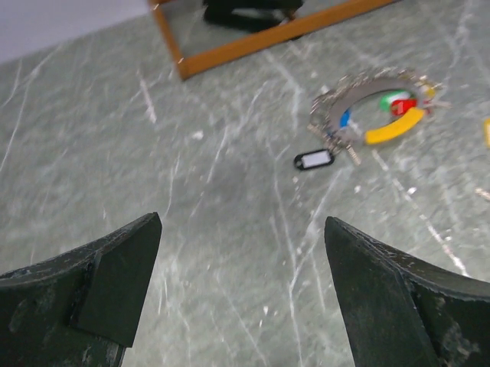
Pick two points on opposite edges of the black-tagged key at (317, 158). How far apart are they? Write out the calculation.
Actual span ~ 4.7 cm
Edges: (294, 164), (333, 155)
Span in the image = sqrt((333 - 294)**2 + (164 - 155)**2) = 40 px
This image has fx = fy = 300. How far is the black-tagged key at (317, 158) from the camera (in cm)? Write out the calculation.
Distance = focal length * actual span / span in the image = 300 * 4.7 / 40 = 35.2 cm
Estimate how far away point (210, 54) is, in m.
0.407
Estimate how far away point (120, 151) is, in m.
0.383
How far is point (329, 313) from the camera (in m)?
0.285
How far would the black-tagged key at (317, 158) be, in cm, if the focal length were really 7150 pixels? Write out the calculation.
Distance = focal length * actual span / span in the image = 7150 * 4.7 / 40 = 840.1 cm
